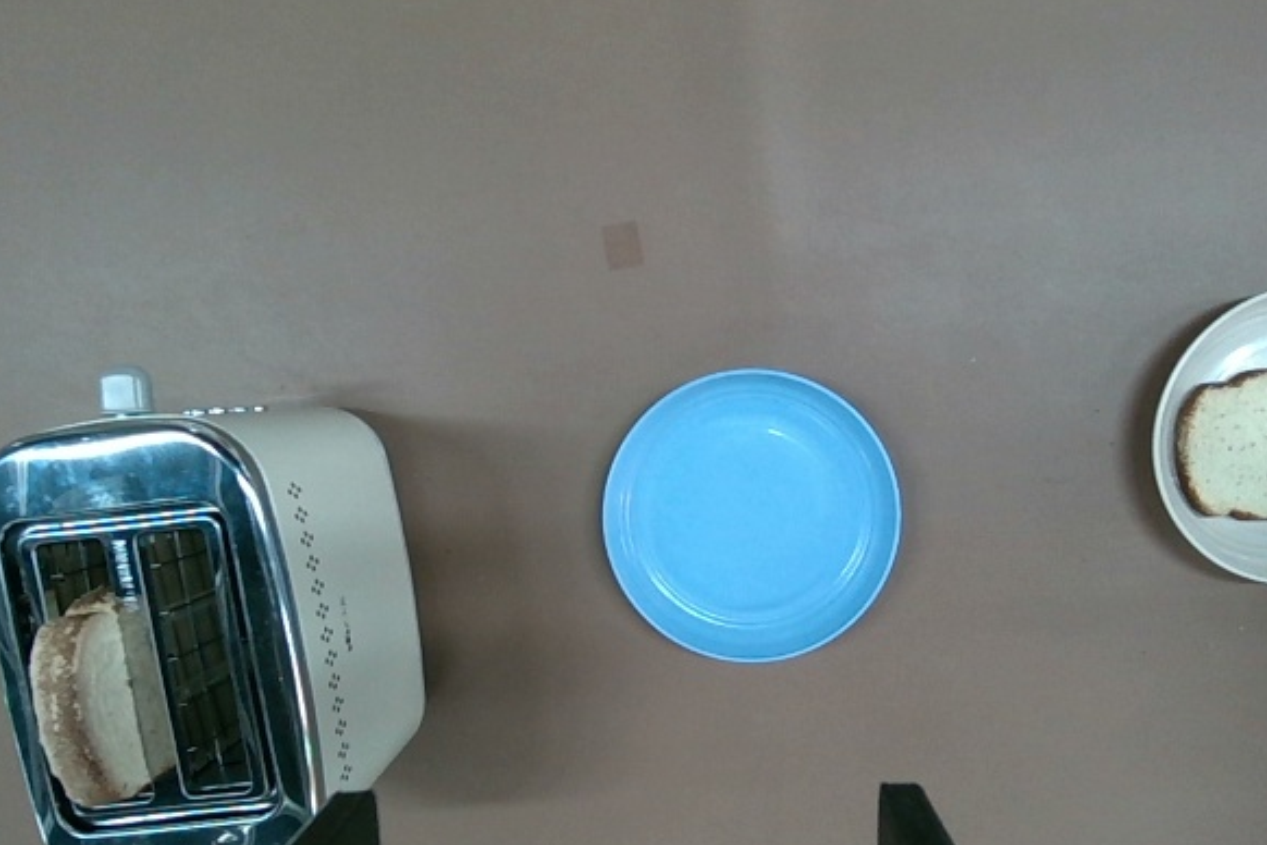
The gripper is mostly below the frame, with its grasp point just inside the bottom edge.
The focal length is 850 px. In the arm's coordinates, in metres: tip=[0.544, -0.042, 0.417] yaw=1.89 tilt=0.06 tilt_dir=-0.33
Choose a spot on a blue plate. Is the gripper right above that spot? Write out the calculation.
Blue plate: pixel (752, 493)
Where the gripper would land: (696, 492)
Error right in the image ≈ 0.037 m
Error up in the image ≈ -0.002 m
Image right, in the arm's axes = (cos(yaw), sin(yaw)) = (cos(1.89), sin(1.89)) = (-0.314, 0.949)
Image up, in the arm's axes = (-sin(yaw), cos(yaw)) = (-0.949, -0.314)
Move = error right · image right + error up · image up = 0.037 · (-0.314, 0.949) + (-0.002) · (-0.949, -0.314) = (-0.010, 0.036) m
Goal = tip + move = (0.544, -0.042) + (-0.010, 0.036) = (0.534, -0.006) m
Length of the move = √((-0.010)² + 0.036²) = 0.037 m
Lined up (within 0.02 m)? 0.037 ≥ 0.02, so no
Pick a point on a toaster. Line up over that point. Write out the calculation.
Toaster: pixel (242, 525)
Where the gripper would land: (696, 492)
Error right in the image ≈ -0.218 m
Error up in the image ≈ 0.013 m, ignoring height (the point only appears below the landing spot because of the viewpoint)
Image right, in the arm's axes = (cos(yaw), sin(yaw)) = (cos(1.89), sin(1.89)) = (-0.314, 0.949)
Image up, in the arm's axes = (-sin(yaw), cos(yaw)) = (-0.949, -0.314)
Move = error right · image right + error up · image up = -0.218 · (-0.314, 0.949) + 0.013 · (-0.949, -0.314) = (0.056, -0.211) m
Goal = tip + move = (0.544, -0.042) + (0.056, -0.211) = (0.600, -0.253) m
Length of the move = √(0.056² + (-0.211)²) = 0.218 m
Lined up before moving (within 0.02 m)? 0.218 ≥ 0.02, so no
